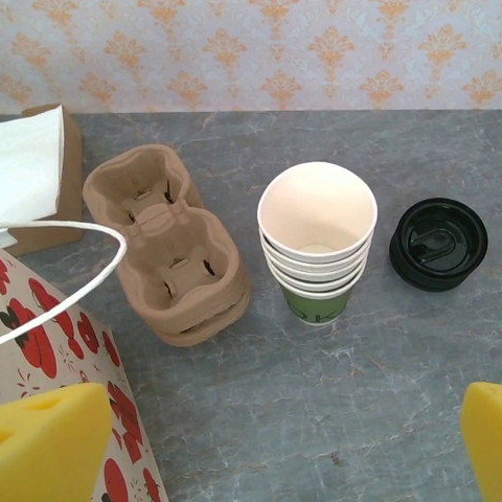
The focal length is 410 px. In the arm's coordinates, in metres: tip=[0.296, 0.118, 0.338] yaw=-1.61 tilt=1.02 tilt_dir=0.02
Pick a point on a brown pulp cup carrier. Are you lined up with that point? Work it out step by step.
Brown pulp cup carrier: at (182, 276)
Spot straight below the gripper: (318, 479)
Offset right in the image ≈ -0.127 m
Offset up in the image ≈ 0.174 m
Image right, in the arm's axes = (cos(yaw), sin(yaw)) = (cos(-1.61), sin(-1.61)) = (-0.039, -0.999)
Image up, in the arm's axes = (-sin(yaw), cos(yaw)) = (0.999, -0.039)
Move = offset right × image right + offset up × image up = -0.127 × (-0.039, -0.999) + 0.174 × (0.999, -0.039) = (0.179, 0.120) m
Goal = tip + move = (0.296, 0.118) + (0.179, 0.120) = (0.475, 0.238) m
Length of the move = √(0.179² + 0.120²) = 0.216 m
Lined up (within 0.02 m)? 0.216 ≥ 0.02, so no
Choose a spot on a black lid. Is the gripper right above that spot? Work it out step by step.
Black lid: at (438, 246)
Spot straight below the gripper: (318, 479)
Offset right in the image ≈ 0.137 m
Offset up in the image ≈ 0.213 m
Image right, in the arm's axes = (cos(yaw), sin(yaw)) = (cos(-1.61), sin(-1.61)) = (-0.039, -0.999)
Image up, in the arm's axes = (-sin(yaw), cos(yaw)) = (0.999, -0.039)
Move = offset right × image right + offset up × image up = 0.137 × (-0.039, -0.999) + 0.213 × (0.999, -0.039) = (0.207, -0.145) m
Goal = tip + move = (0.296, 0.118) + (0.207, -0.145) = (0.503, -0.027) m
Length of the move = √(0.207² + (-0.145)²) = 0.253 m
Lined up (within 0.02 m)? 0.253 ≥ 0.02, so no
